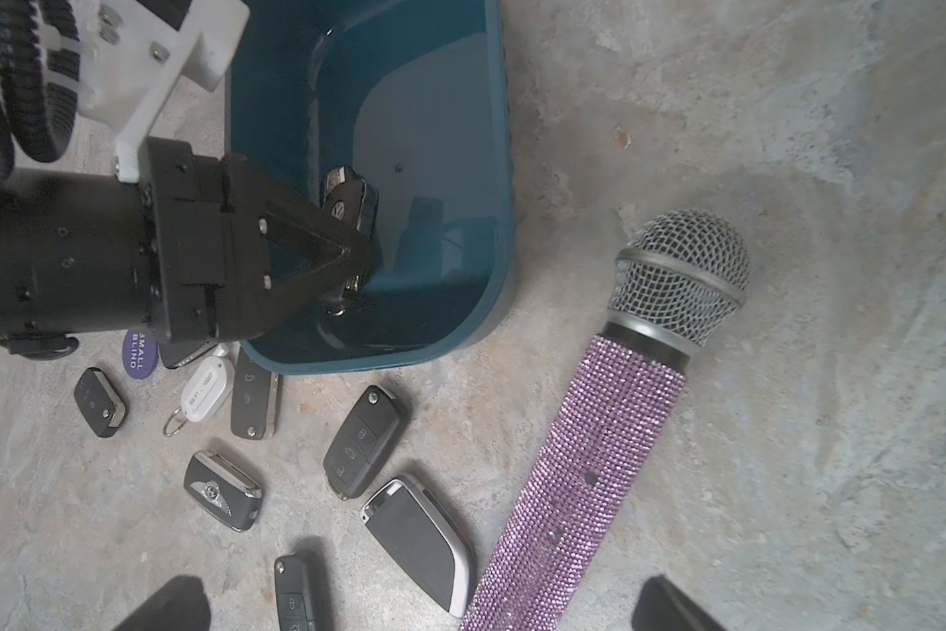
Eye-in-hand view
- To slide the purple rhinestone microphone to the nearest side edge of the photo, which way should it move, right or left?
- right
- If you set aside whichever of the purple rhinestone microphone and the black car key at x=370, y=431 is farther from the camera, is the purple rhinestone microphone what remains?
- yes
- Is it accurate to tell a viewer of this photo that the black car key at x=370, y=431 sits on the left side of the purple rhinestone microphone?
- yes
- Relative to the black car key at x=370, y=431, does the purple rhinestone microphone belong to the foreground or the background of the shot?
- the foreground
